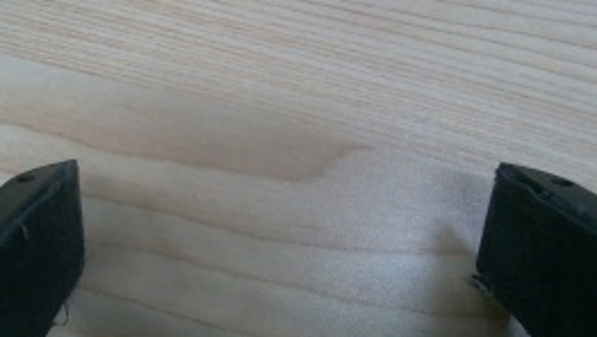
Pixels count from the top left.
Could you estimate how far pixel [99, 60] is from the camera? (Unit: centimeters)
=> Around 12.1 centimetres.
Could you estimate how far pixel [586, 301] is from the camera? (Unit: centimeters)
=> Around 7.4 centimetres.
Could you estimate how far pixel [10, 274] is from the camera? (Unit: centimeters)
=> Around 6.1 centimetres.
